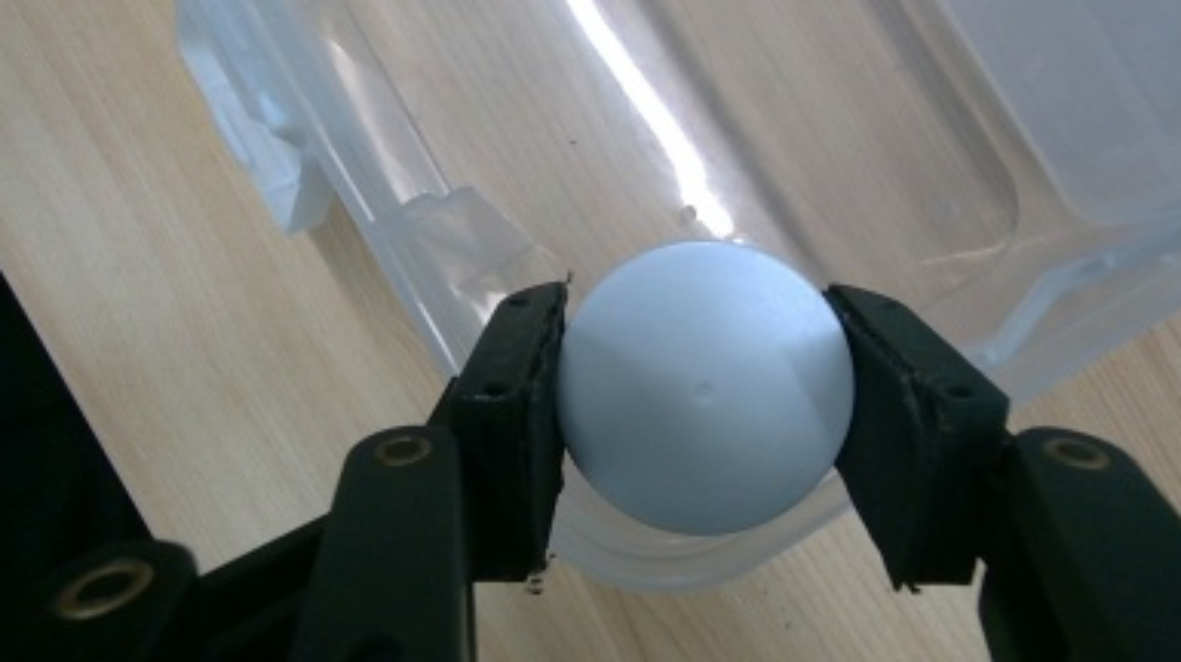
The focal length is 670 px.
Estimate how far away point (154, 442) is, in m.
0.236
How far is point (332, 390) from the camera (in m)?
0.237
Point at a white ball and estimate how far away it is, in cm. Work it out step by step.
Pixel: (707, 372)
Endpoints: (559, 389), (854, 389)
Apparent span = 854 - 559 = 295 px
True span ≈ 3.9 cm
Distance = focal length × true span / apparent span = 670 × 3.9 / 295 = 8.9 cm
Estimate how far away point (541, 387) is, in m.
0.081
